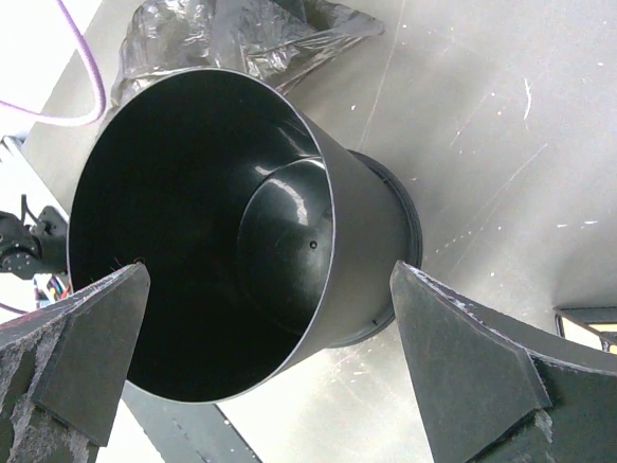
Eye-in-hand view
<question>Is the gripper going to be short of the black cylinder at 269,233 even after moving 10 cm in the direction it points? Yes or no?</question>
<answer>Yes.</answer>
